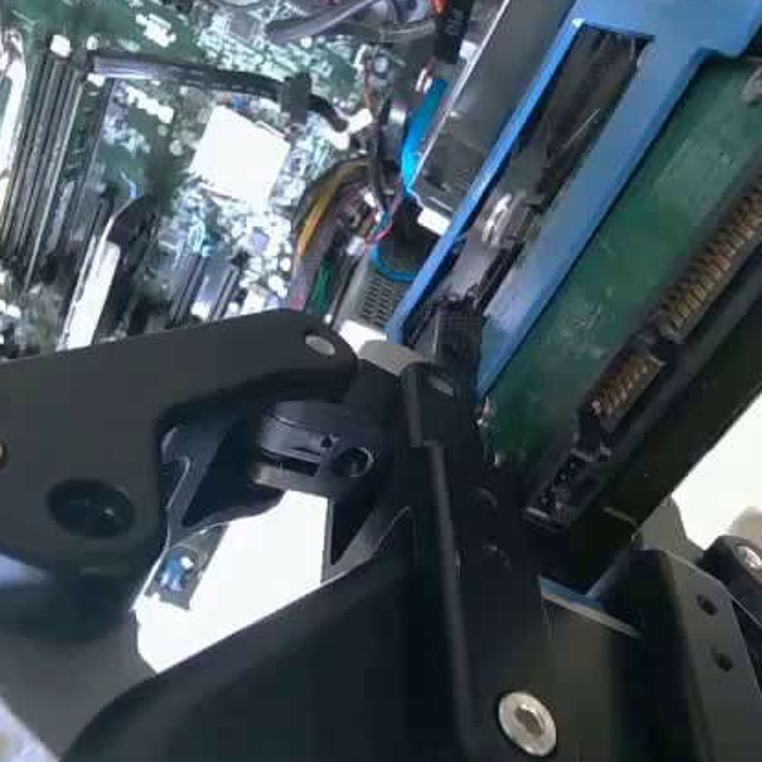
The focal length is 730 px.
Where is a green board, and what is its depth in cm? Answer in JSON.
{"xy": [656, 227], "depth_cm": 10.7}
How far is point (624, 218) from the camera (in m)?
0.117
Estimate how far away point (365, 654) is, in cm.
7.0
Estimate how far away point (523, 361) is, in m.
0.130
